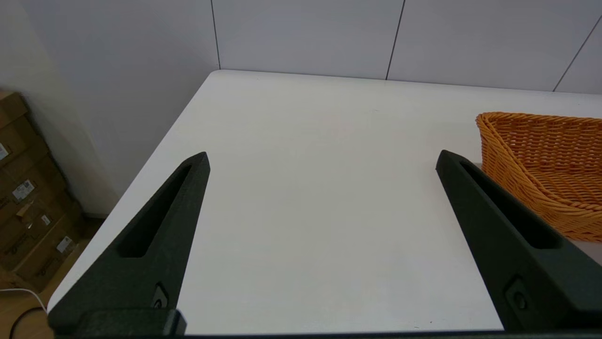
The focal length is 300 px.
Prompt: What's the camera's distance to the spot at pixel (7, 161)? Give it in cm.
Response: Depth: 81.4cm.

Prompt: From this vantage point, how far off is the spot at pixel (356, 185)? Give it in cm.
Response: Around 42.6cm.

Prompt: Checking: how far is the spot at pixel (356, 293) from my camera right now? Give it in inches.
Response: About 12.1in.

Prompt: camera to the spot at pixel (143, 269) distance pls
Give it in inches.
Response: It's 2.7in away.

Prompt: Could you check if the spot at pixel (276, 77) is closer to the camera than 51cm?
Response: no

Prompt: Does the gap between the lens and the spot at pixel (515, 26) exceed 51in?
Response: no

